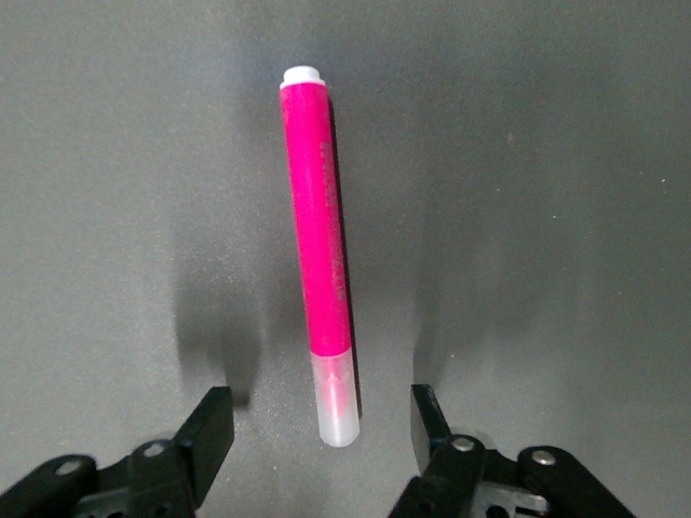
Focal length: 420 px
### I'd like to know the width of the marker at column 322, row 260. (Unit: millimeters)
16

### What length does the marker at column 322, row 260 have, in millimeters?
136

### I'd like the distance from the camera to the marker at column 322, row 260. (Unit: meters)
0.145

